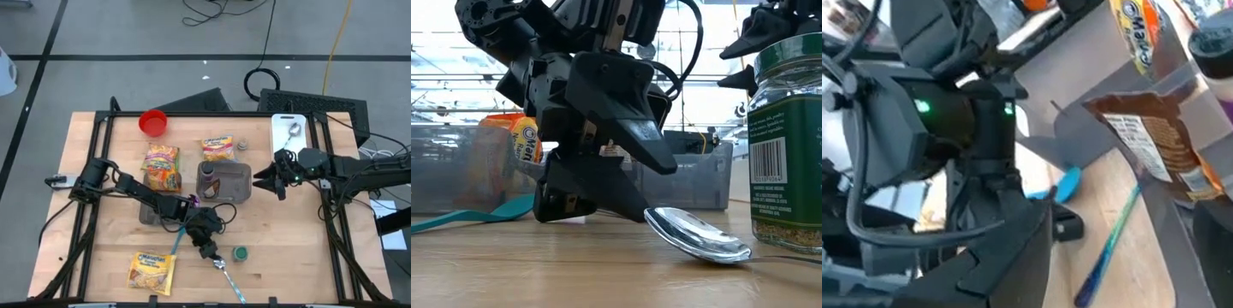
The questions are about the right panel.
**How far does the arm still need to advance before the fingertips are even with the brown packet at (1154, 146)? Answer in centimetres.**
15.3

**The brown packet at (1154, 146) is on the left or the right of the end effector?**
right

